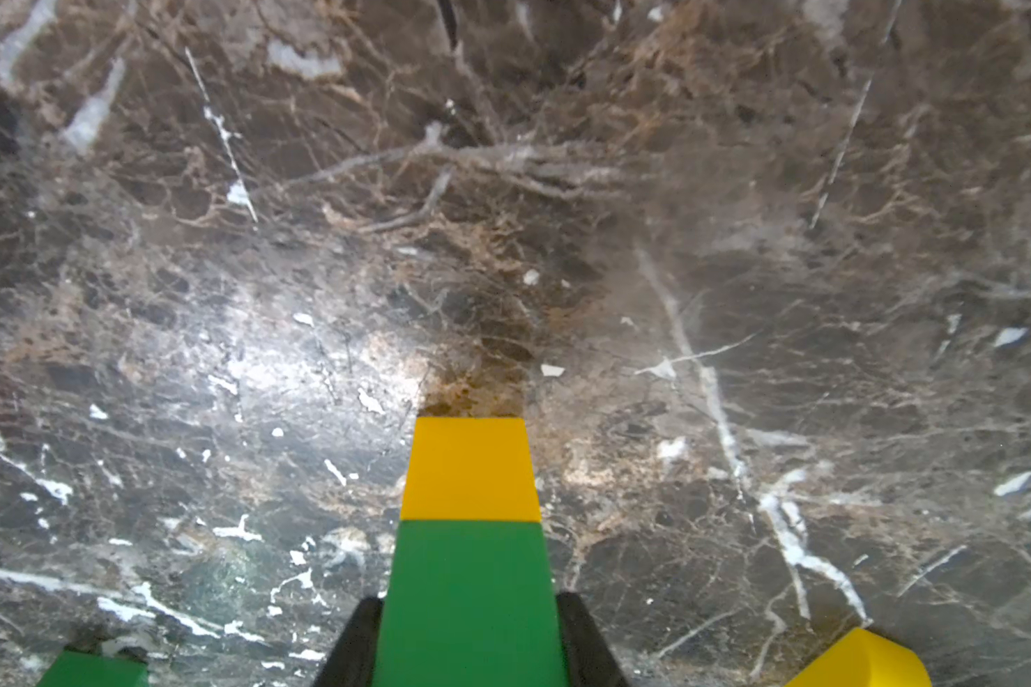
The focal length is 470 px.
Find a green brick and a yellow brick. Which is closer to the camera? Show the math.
Green brick: at (470, 610), depth ≈ 8.4 cm
Yellow brick: at (470, 469), depth ≈ 11.8 cm
Compare the depths: 8.4 < 11.8
Answer: green brick
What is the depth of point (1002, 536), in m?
0.159
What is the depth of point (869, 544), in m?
0.160
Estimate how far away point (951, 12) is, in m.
0.098
